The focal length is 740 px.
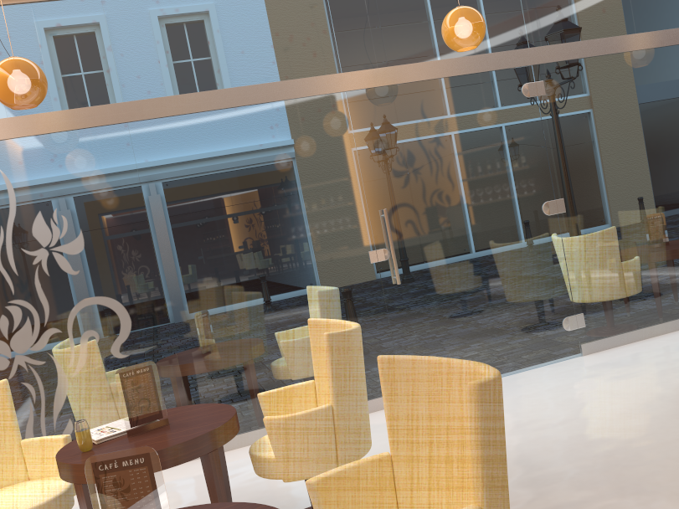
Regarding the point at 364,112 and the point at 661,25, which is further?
the point at 661,25

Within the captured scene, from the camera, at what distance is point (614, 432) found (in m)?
4.28

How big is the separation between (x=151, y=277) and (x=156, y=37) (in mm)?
1733

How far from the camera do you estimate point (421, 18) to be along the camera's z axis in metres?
5.93

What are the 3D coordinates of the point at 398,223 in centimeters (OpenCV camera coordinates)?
(47, -25, 588)

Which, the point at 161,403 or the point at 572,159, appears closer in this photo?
the point at 161,403

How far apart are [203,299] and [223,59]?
178 centimetres

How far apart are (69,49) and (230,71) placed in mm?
1112

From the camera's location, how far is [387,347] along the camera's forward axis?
5.85 metres

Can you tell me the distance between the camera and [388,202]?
5.86 m

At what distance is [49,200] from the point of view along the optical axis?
5268 millimetres

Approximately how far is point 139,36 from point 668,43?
4474mm

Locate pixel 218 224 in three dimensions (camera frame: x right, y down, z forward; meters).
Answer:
(-0.90, -0.22, 5.54)

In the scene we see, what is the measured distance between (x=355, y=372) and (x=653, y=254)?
155 inches

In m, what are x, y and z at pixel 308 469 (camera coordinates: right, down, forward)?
(-0.15, 1.01, 3.50)

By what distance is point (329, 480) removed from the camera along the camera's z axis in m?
2.53

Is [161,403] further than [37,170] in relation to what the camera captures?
No

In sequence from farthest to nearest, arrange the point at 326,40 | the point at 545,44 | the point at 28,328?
the point at 545,44
the point at 326,40
the point at 28,328

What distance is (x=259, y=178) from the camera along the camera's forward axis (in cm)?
562

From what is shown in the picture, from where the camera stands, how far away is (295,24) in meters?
5.69

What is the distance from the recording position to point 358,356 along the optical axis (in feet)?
12.0

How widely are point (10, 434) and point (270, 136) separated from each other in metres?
2.74

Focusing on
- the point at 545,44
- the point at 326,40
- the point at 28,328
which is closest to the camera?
the point at 28,328
